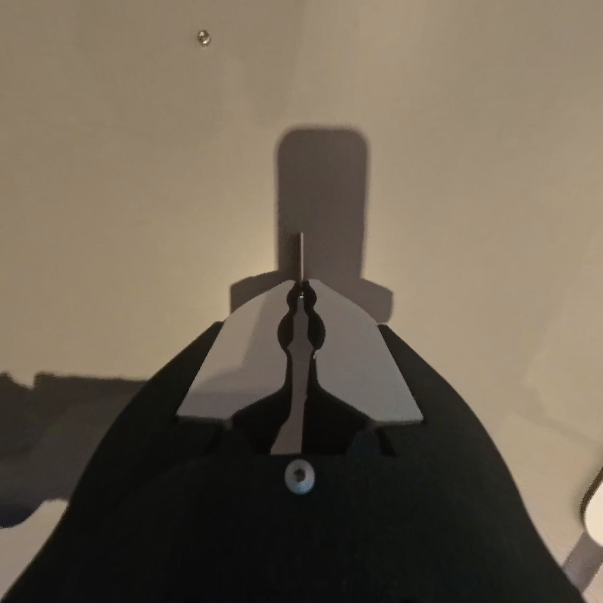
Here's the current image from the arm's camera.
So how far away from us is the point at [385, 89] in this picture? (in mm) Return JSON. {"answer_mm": 128}
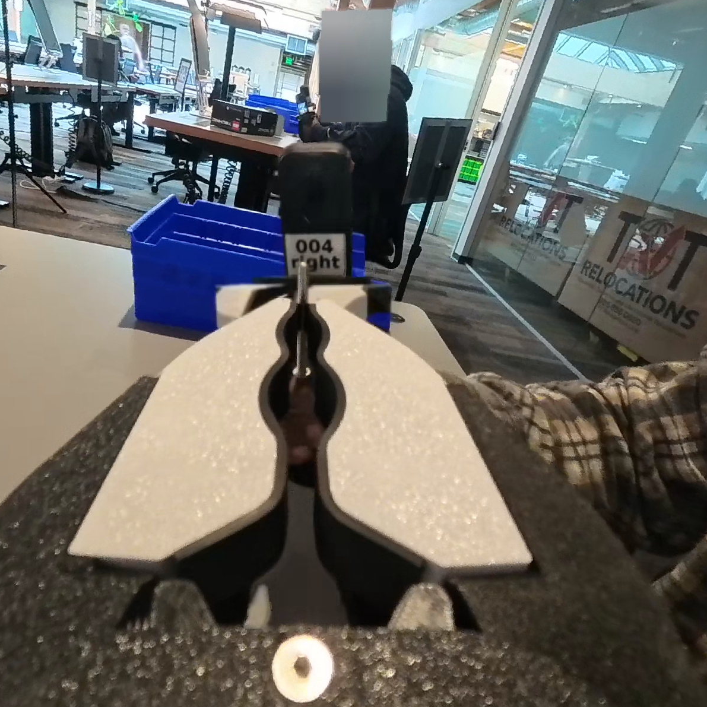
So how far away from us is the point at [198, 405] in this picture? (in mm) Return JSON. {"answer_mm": 86}
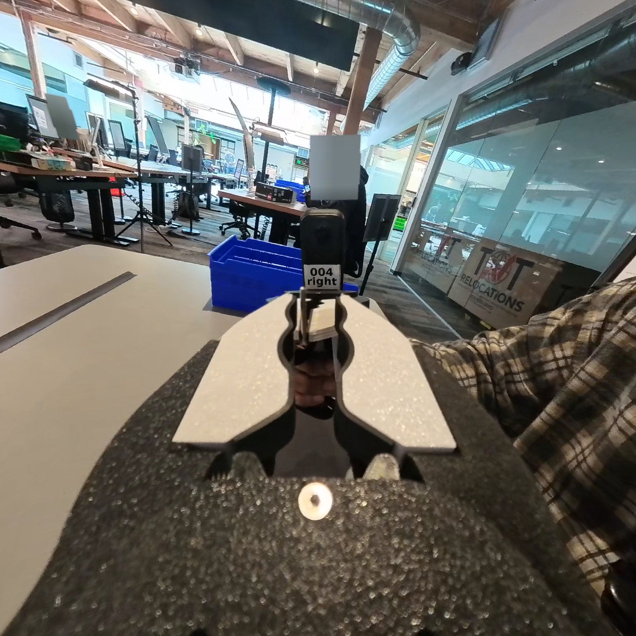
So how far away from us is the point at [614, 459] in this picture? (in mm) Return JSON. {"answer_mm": 263}
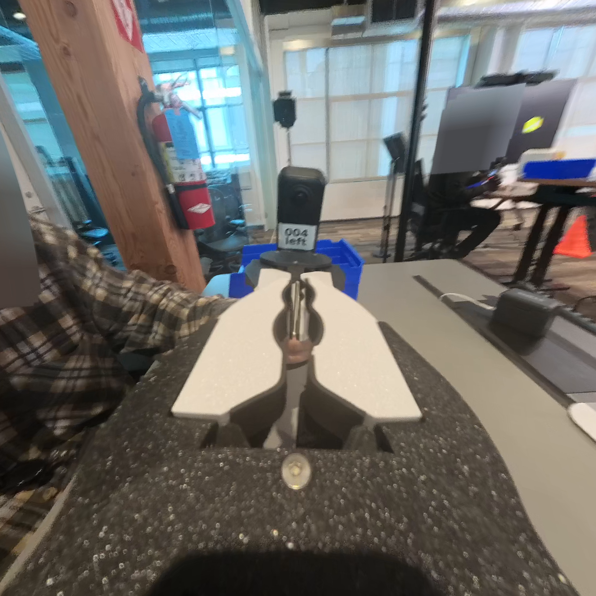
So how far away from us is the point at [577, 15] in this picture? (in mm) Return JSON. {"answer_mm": 3407}
